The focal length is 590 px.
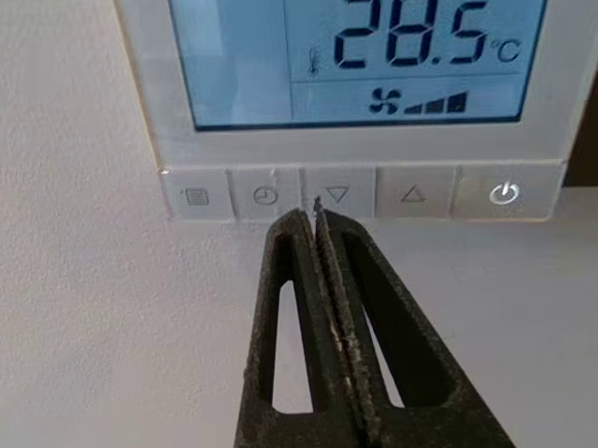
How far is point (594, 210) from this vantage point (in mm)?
155

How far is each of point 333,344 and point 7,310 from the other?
0.457 ft

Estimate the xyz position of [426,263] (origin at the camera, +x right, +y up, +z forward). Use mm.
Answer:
(35, -11, 169)

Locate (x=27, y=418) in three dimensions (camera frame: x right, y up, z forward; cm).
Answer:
(-11.1, -8.0, 22.9)

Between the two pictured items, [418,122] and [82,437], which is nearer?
[418,122]

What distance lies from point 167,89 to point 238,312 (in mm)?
86

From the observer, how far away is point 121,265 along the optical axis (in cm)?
17.5

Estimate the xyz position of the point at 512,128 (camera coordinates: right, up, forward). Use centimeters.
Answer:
(4.0, 1.8, 12.0)

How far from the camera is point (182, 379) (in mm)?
208

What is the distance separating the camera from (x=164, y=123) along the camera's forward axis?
12.3 cm

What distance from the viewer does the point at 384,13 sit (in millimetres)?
108

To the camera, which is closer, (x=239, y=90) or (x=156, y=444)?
(x=239, y=90)

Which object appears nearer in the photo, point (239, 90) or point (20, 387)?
point (239, 90)

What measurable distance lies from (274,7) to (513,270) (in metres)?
0.10

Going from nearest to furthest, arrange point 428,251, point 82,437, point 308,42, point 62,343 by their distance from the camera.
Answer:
point 308,42, point 428,251, point 62,343, point 82,437

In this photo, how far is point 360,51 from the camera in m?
0.11

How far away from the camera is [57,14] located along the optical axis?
13.1 centimetres

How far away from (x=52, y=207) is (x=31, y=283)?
33mm

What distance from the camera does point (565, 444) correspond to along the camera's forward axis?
0.713 feet

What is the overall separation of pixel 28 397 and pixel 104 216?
0.337ft

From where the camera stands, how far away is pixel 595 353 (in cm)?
18.8

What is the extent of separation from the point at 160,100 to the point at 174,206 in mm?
27

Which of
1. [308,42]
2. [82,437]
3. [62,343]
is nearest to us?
[308,42]
